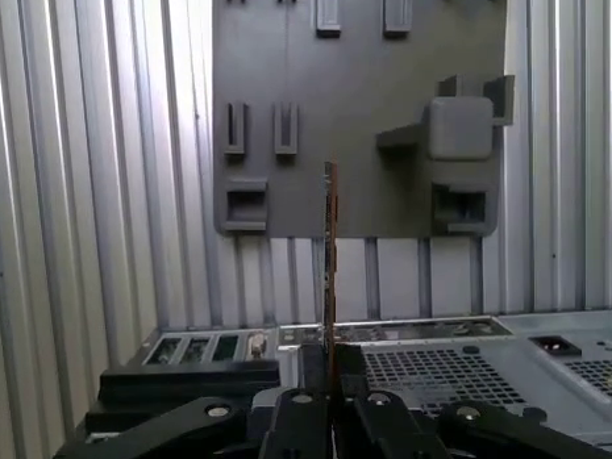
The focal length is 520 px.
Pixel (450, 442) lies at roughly 10.6 centimeters from the camera.
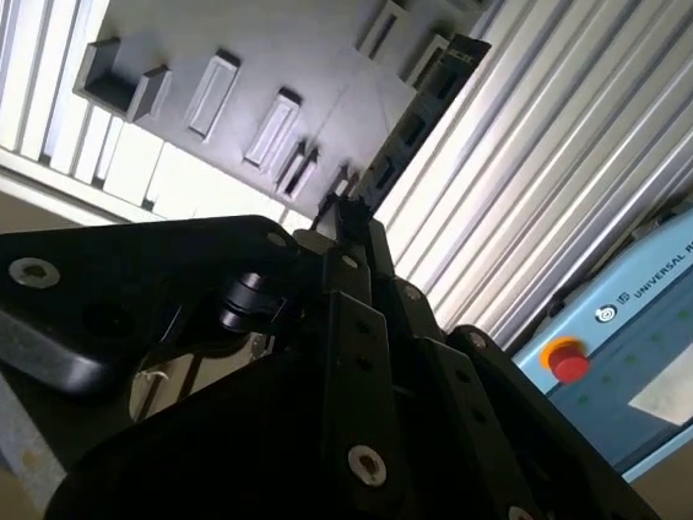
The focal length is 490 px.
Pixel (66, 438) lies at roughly 6.1 centimeters from the camera.
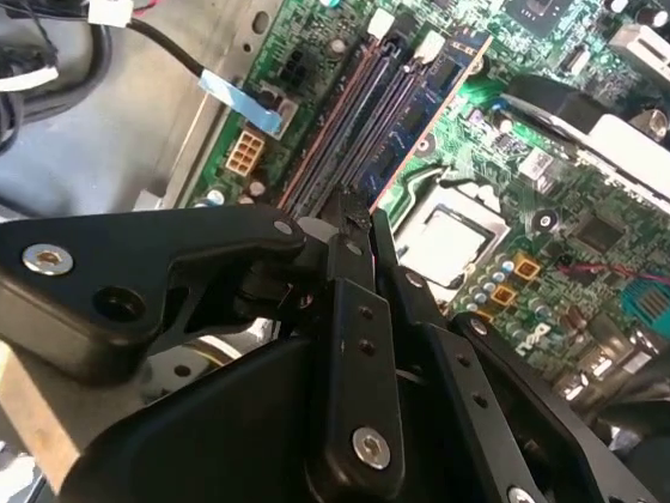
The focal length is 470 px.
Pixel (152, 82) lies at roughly 21.2 centimeters from the camera.
